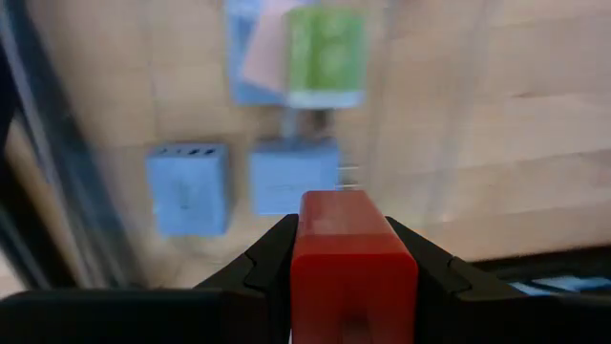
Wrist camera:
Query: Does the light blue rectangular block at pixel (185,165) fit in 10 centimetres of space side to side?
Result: Yes.
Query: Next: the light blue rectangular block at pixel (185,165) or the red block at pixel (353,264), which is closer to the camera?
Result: The red block.
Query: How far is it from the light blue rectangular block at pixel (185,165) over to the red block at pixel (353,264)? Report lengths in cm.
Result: Approx. 15.0 centimetres.
